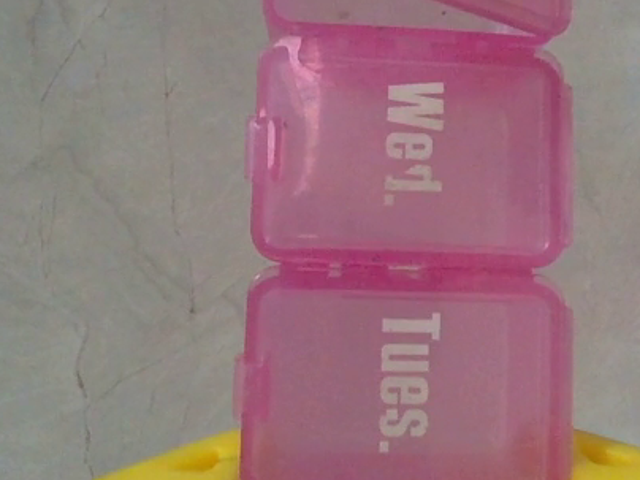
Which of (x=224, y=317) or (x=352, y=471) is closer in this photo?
(x=352, y=471)

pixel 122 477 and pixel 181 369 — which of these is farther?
pixel 181 369

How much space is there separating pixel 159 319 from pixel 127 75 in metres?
0.10

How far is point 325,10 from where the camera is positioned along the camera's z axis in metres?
0.08

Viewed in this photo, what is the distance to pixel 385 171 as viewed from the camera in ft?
0.24

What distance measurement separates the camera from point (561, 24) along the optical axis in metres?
0.08

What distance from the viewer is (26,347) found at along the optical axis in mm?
250

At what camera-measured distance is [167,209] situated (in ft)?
0.91

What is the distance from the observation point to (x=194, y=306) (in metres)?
0.29

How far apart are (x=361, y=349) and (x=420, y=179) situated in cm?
2.1

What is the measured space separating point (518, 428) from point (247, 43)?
10.05 inches

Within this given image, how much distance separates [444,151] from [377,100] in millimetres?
10

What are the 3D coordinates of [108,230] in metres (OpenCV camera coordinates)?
(-0.087, -0.004, 0.265)

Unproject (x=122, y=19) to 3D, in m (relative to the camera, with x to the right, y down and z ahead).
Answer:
(-0.082, -0.092, 0.263)

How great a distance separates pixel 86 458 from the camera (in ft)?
0.87

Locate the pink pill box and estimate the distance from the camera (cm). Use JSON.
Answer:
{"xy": [409, 371], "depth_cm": 7.3}

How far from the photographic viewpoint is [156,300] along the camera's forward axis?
10.90 inches

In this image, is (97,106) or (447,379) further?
(97,106)
